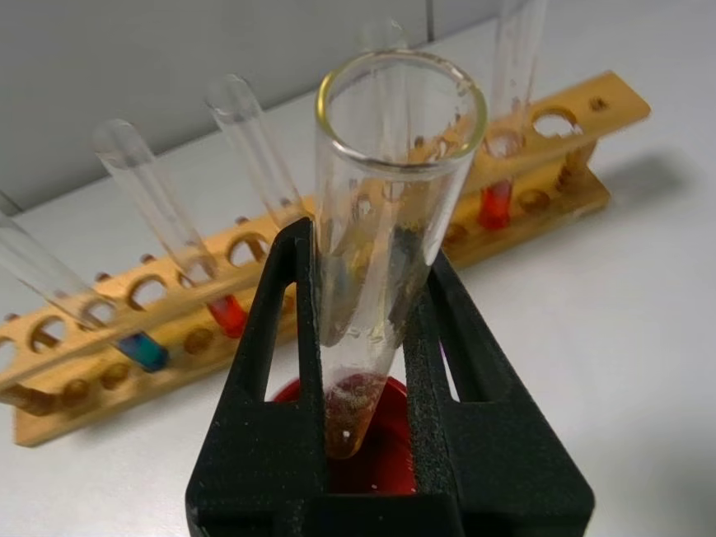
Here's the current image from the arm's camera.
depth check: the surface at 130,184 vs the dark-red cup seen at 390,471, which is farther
the dark-red cup seen at 390,471
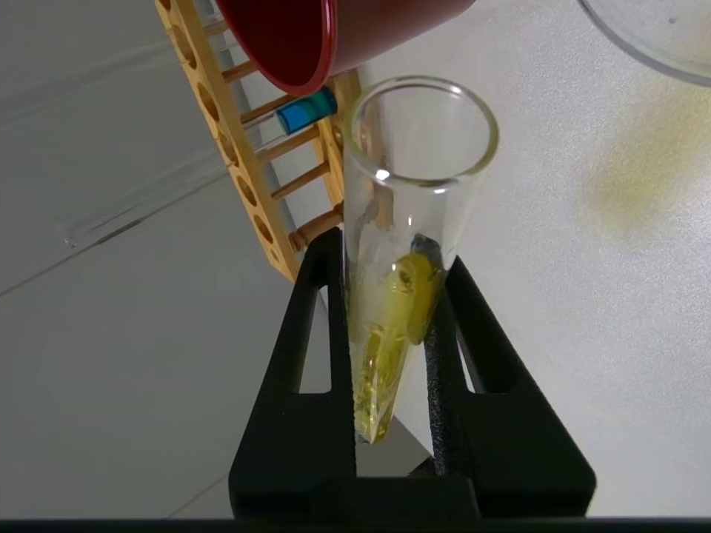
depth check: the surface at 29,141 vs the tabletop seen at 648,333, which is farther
the surface at 29,141
